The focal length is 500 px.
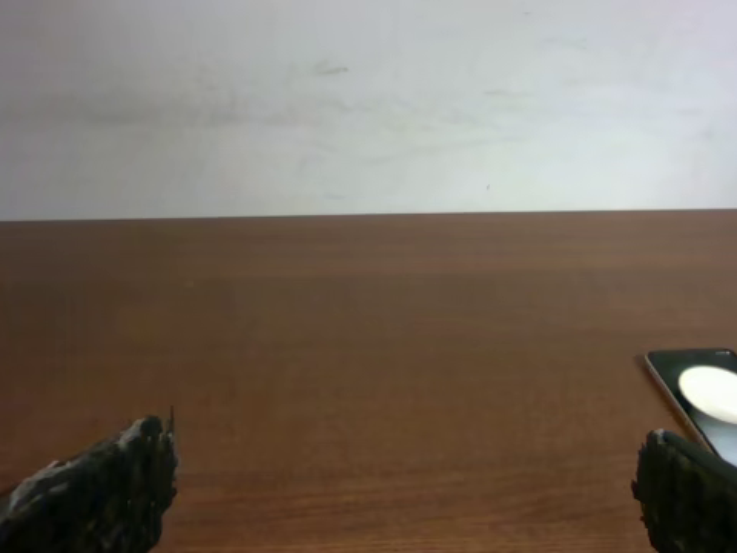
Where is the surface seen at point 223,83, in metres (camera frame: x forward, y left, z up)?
(0.560, 0.157, 0.211)

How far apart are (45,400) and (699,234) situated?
656mm

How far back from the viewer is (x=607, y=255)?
0.516m

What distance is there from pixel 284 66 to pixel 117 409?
0.381m

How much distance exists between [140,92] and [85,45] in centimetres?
6.5

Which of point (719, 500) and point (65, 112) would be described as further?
point (65, 112)

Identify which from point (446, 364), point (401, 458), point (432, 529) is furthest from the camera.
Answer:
point (446, 364)

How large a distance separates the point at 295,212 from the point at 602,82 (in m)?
0.393

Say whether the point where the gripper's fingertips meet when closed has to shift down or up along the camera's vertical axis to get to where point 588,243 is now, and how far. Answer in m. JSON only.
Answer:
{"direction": "up", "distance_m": 0.071}

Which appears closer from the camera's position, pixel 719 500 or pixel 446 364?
pixel 719 500

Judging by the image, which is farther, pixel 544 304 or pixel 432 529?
pixel 544 304

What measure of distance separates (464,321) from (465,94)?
0.279m

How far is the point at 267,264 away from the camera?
0.527 m

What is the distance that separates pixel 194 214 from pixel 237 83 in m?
0.171

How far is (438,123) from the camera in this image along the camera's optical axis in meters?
0.573

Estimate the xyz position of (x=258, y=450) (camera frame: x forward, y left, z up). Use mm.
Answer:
(317, 67, -108)

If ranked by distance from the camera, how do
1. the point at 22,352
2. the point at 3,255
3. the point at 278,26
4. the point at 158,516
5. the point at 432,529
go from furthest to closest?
the point at 3,255 > the point at 278,26 > the point at 22,352 > the point at 432,529 > the point at 158,516

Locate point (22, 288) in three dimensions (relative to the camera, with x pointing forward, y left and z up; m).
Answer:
(0.507, 0.330, -0.011)

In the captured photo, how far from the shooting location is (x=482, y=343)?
0.399 meters

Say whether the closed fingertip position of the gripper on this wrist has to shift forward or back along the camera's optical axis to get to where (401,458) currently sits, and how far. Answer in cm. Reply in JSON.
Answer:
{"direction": "forward", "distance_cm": 21.0}

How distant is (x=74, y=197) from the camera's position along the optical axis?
63.1 centimetres

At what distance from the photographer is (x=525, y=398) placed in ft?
1.117

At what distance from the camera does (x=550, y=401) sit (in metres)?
0.337

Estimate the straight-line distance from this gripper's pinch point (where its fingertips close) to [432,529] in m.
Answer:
0.197

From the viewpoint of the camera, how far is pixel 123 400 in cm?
36.4

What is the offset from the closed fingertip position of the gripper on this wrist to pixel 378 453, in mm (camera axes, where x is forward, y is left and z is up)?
(213, 1, -76)

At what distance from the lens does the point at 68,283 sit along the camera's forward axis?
512 mm
